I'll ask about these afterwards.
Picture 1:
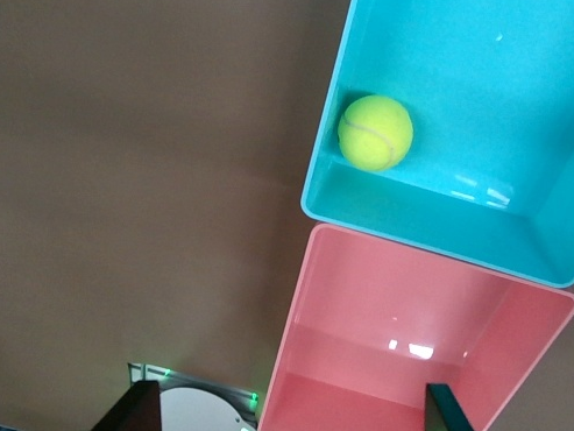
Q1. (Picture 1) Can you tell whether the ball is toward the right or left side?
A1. right

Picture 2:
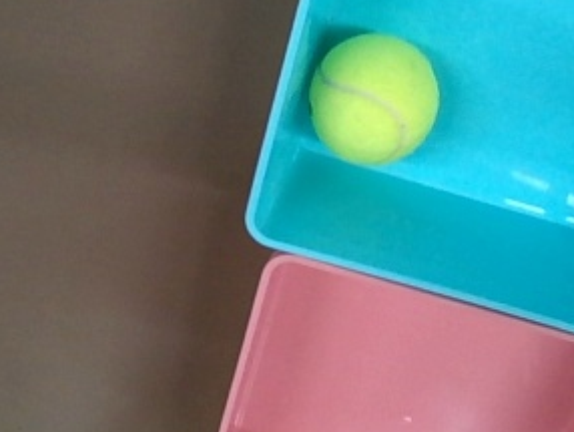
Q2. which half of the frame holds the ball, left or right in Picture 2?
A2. right

